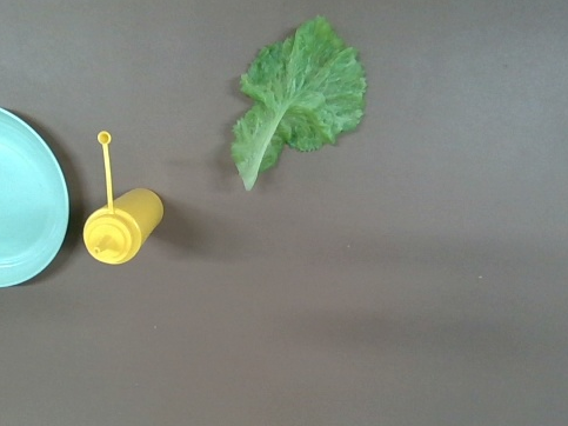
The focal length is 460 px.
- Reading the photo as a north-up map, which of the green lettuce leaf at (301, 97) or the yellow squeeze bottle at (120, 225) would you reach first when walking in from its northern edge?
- the green lettuce leaf
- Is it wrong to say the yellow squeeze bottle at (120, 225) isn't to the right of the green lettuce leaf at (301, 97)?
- no
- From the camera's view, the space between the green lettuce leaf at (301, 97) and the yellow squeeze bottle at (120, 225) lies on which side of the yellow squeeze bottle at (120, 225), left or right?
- right
